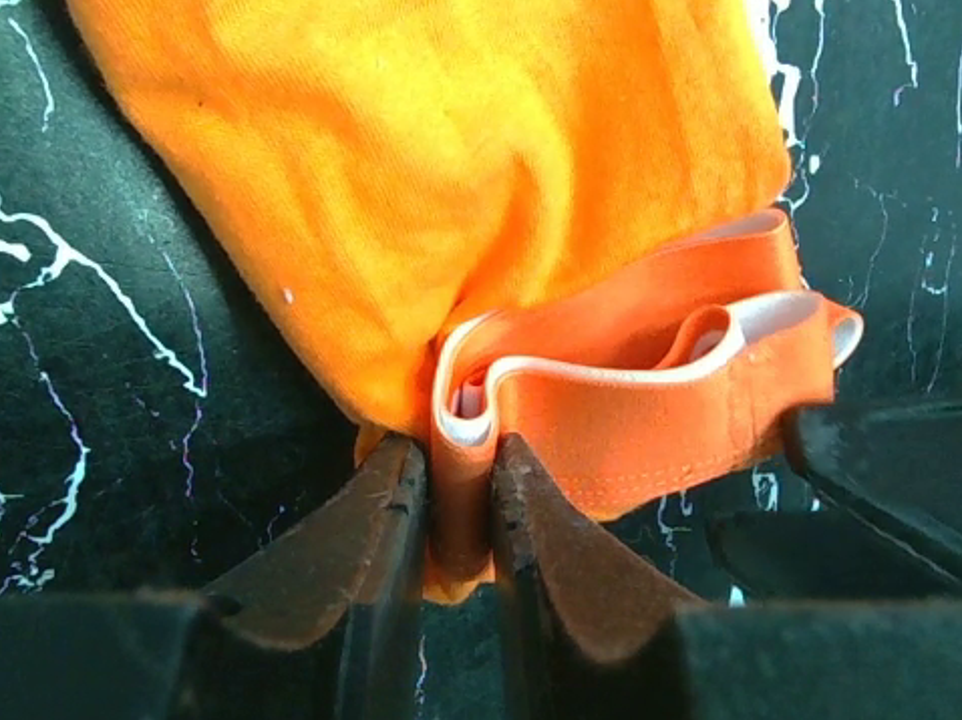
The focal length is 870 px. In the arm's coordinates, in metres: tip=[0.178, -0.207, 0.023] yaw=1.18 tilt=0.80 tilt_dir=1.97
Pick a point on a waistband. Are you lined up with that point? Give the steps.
Waistband: pixel (638, 375)
Going straight down, the gripper lands at: (415, 420)
Error right in the picture ≈ 0.021 m
Error up in the picture ≈ 0.014 m
Picture right, in the arm's axes = (cos(yaw), sin(yaw)) = (cos(1.18), sin(1.18)) = (0.381, 0.925)
Picture up, in the arm's axes = (-sin(yaw), cos(yaw)) = (-0.925, 0.381)
Move = error right × picture right + error up × picture up = 0.021 × (0.381, 0.925) + 0.014 × (-0.925, 0.381) = (-0.005, 0.025) m
Goal = tip + move = (0.178, -0.207) + (-0.005, 0.025) = (0.173, -0.182) m
Length of the move = √((-0.005)² + 0.025²) = 0.025 m
Lined up (within 0.02 m)? 0.025 ≥ 0.02, so no
